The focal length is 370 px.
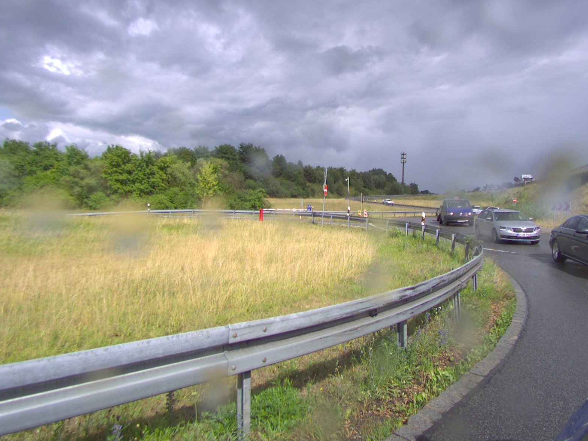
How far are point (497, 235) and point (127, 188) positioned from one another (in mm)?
45900

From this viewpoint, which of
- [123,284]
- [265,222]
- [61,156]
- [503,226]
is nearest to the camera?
[123,284]

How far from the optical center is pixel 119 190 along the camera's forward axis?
48.9m

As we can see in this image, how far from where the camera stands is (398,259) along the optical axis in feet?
38.6

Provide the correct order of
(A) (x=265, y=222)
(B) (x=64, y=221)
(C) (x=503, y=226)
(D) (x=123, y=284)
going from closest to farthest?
(D) (x=123, y=284) → (C) (x=503, y=226) → (A) (x=265, y=222) → (B) (x=64, y=221)

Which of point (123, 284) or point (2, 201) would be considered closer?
point (123, 284)

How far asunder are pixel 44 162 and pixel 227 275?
56912 millimetres

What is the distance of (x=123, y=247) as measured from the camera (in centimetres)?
1797

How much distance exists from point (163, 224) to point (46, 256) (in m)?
12.4

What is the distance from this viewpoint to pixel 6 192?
47.4m

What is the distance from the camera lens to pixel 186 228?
25.6 m

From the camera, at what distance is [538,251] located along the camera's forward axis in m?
13.1

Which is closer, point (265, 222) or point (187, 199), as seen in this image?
point (265, 222)

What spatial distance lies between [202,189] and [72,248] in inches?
1430

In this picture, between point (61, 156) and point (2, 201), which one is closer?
point (2, 201)

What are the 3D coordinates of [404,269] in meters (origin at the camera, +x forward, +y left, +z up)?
(9.87, -2.97, -1.25)

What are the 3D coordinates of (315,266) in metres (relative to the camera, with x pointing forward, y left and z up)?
(9.62, -0.56, -1.14)

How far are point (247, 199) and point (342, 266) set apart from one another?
46437 mm

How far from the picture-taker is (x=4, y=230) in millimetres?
21980

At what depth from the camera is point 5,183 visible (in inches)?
1939

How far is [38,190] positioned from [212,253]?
1827 inches

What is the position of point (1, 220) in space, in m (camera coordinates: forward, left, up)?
(25.75, 19.97, 0.01)

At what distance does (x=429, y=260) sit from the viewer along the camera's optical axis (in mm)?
11140
